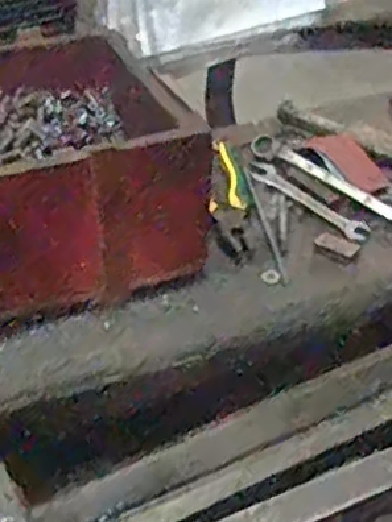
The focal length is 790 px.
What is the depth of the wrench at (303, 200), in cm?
83.9
